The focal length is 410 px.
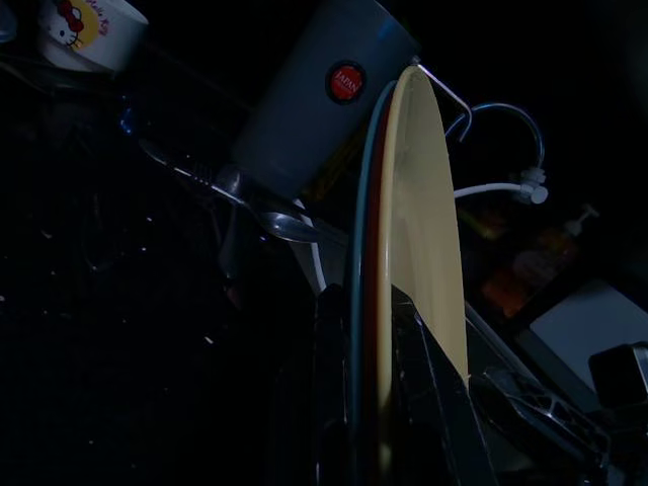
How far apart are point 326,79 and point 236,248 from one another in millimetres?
245

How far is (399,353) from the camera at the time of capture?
0.244ft

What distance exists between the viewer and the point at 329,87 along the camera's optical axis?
47.6cm

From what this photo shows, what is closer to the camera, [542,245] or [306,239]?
[306,239]

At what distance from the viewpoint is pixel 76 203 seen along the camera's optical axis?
0.25m

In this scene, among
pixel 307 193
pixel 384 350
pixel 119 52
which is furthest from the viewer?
pixel 307 193

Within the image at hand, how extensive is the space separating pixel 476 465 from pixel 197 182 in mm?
375

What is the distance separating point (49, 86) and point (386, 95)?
0.37m

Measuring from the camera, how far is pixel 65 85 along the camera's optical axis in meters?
0.38

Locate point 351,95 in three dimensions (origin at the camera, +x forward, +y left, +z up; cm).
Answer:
(48.3, -2.6, 16.8)

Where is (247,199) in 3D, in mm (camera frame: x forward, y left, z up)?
(425, 85, 40)

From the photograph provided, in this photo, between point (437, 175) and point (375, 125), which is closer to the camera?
point (375, 125)

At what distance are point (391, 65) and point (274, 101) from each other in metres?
0.14

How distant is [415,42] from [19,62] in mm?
405

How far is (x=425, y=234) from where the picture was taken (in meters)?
0.24

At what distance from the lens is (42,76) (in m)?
0.37

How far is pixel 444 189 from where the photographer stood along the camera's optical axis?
9.35 inches

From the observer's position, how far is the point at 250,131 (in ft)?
1.69

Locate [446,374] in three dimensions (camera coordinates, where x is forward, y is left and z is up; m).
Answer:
(0.072, -0.020, -0.024)

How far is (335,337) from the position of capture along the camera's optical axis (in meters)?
0.08

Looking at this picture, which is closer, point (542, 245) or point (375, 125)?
point (375, 125)

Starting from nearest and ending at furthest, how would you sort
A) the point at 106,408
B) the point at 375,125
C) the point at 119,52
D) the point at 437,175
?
the point at 375,125 → the point at 106,408 → the point at 437,175 → the point at 119,52
